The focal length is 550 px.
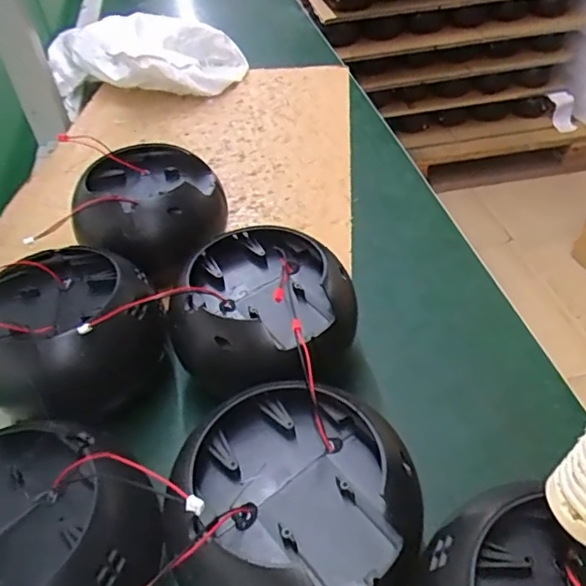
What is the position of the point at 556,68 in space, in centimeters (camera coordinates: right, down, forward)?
(82.2, -69.8, 172.0)

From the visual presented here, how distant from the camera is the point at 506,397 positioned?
39.0 cm

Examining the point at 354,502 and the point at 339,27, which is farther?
the point at 339,27

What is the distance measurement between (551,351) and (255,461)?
1280mm

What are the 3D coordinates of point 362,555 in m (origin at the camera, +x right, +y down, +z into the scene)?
(0.032, 0.120, 0.253)

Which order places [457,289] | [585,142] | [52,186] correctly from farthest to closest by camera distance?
[585,142]
[52,186]
[457,289]

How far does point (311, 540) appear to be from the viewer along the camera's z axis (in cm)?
26.0

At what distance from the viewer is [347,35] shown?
1568mm

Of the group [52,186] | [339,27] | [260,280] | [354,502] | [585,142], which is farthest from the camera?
[585,142]

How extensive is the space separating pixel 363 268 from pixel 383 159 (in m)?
0.180

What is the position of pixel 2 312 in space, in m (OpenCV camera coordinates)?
(-0.199, 0.013, 0.379)

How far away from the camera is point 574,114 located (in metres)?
1.775

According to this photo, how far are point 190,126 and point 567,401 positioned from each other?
551mm

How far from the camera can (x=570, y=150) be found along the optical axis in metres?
1.786

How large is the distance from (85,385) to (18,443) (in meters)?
0.072

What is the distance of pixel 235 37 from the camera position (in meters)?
1.003

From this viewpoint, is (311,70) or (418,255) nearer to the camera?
(418,255)

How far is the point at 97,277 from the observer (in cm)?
39.5

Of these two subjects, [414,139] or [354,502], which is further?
[414,139]

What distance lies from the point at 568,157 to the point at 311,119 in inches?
55.30

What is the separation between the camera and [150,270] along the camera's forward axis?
0.464 meters

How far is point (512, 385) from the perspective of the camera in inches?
15.70

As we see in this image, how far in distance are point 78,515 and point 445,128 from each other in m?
1.762
